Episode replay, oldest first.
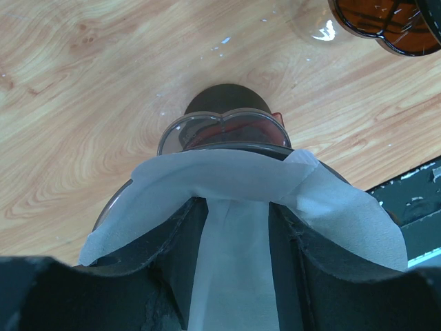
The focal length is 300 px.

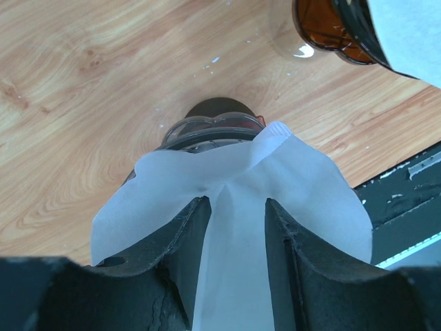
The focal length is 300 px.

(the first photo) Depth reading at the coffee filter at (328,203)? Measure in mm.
About 130 millimeters.
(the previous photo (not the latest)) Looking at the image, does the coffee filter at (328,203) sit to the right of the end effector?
Yep.
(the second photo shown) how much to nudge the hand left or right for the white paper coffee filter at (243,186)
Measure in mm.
Right 4 millimeters.
